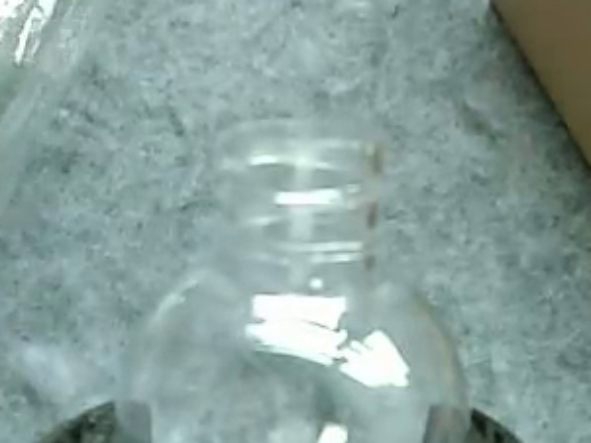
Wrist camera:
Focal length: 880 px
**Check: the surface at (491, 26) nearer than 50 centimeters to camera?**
Yes.

